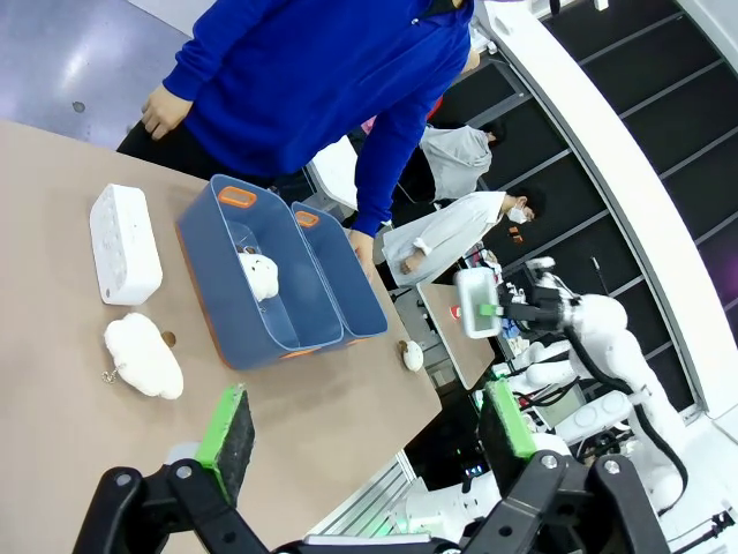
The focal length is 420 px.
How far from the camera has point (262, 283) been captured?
614 millimetres

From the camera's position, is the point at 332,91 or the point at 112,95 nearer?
the point at 332,91

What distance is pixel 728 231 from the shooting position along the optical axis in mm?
2793

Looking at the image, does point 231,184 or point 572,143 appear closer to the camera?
point 231,184

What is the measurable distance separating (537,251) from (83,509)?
3.998 m

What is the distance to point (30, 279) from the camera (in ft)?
1.072

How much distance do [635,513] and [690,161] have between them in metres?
4.192

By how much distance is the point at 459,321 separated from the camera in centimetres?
238.8

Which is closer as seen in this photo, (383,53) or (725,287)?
(383,53)

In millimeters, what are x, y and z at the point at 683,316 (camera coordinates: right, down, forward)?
(2870, 306, 3052)

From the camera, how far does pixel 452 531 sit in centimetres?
88.6

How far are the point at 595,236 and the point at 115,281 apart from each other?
3970mm

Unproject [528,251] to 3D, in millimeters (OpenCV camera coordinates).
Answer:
(1533, -308, 3805)

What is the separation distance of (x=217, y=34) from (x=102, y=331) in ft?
1.669

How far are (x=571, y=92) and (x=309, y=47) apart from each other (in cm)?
358.7

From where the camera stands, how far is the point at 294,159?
86.9 cm

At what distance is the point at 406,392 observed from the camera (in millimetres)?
987

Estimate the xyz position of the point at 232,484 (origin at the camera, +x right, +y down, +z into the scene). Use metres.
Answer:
(-0.040, 0.059, 0.108)

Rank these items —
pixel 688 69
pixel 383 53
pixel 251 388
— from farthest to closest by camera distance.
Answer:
pixel 688 69 → pixel 383 53 → pixel 251 388

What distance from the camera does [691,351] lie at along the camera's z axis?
3019mm

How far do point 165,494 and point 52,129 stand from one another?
184.8 cm

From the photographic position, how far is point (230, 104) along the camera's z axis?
2.379 feet

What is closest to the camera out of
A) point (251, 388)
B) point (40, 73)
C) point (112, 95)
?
point (251, 388)
